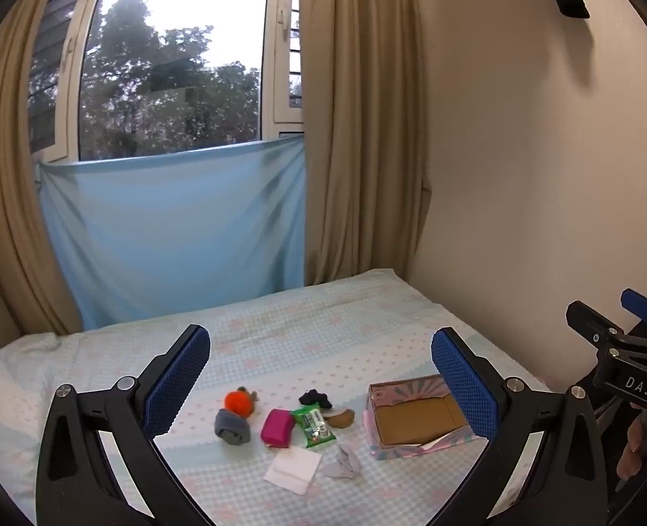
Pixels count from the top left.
1. How far does the camera sit from the surface at (337, 263)?
115.2cm.
2. Depth of the surface at (365, 463) from the viewer?
47.3cm.
3. Depth difference? the surface at (357, 257) vs. the surface at (193, 275).
18.5cm.
